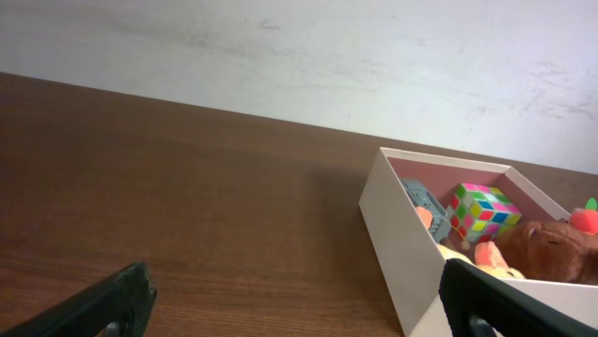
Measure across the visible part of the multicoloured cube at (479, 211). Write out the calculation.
Actual size: about 7.9 cm
Endpoints: (458, 232), (500, 192)
Size in pixels = sqrt((500 - 458)^2 + (232 - 192)^2) = 58 px
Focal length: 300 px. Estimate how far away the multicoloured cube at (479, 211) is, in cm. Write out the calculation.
Depth = focal length * actual size / size in pixels = 300 * 7.9 / 58 = 40.9 cm
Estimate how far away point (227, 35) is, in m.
0.538
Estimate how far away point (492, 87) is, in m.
0.593
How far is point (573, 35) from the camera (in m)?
0.545
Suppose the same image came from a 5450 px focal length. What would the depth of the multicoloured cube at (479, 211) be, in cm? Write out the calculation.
Depth = focal length * actual size / size in pixels = 5450 * 7.9 / 58 = 742.3 cm
